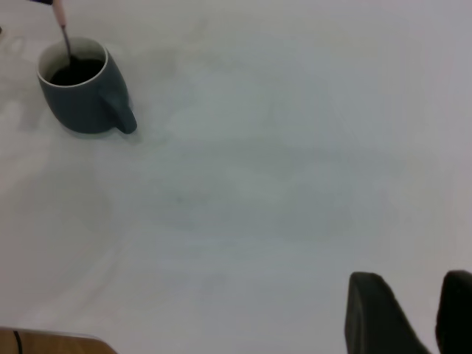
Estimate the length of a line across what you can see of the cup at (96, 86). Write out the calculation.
Real span ≈ 9.1 cm
Opposite edges: (49, 104), (122, 77)
Span in pixels = √((122 - 49)² + (104 - 77)²) = 78 px
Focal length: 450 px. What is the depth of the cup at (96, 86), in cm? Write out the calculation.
Distance from the camera = focal length × real span / span in pixels = 450 × 9.1 / 78 = 52.5 cm
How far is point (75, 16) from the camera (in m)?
0.682
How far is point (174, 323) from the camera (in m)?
0.462
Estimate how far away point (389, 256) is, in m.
0.497
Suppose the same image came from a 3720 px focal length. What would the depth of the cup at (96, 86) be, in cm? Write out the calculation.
Distance from the camera = focal length × real span / span in pixels = 3720 × 9.1 / 78 = 434.0 cm
